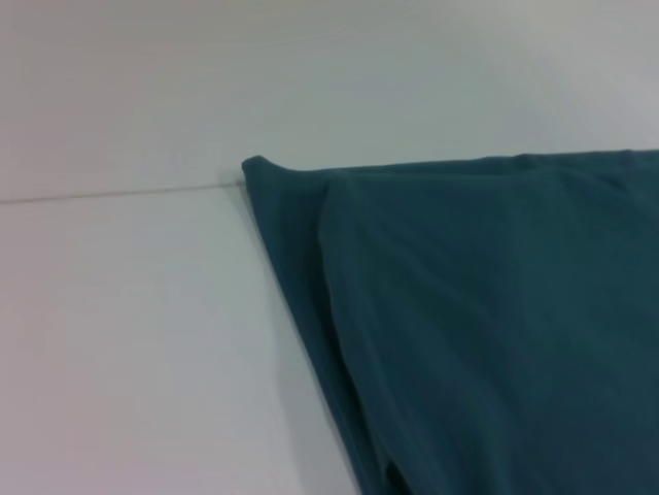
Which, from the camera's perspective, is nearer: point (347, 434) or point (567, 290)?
point (347, 434)

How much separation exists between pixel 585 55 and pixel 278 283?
1.373 feet

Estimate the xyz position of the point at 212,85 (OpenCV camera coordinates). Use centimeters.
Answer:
(-7.3, -11.0, 41.7)

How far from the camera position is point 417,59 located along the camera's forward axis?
49.9 cm

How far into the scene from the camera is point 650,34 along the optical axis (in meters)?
0.635

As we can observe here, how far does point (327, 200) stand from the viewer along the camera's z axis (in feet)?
1.119

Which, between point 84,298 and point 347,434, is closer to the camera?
point 347,434

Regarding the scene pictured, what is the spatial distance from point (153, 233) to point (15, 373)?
92 mm

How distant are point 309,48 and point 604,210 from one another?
0.244 meters

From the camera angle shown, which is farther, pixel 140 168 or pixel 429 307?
pixel 140 168

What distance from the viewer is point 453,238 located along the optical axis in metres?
0.332

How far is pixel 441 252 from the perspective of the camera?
32.2cm

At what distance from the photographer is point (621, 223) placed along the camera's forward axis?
37.0 cm

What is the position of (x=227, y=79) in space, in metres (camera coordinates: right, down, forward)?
(-0.065, -0.116, 0.425)

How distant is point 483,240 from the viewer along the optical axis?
13.14 inches

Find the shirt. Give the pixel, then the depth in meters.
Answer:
(494, 330), 0.285 meters

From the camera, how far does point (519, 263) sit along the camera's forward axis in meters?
0.325

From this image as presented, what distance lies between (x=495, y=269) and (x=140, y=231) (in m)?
0.177
